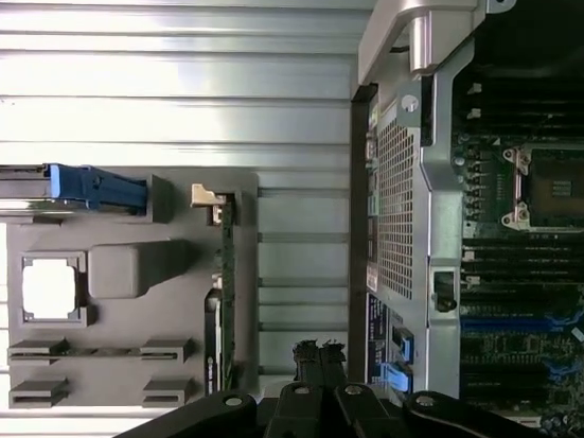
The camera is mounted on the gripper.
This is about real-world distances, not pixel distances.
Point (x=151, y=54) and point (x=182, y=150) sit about 8.8cm from each other.
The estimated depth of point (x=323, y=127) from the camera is 36.8cm.
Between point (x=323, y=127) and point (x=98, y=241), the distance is 22.0cm.
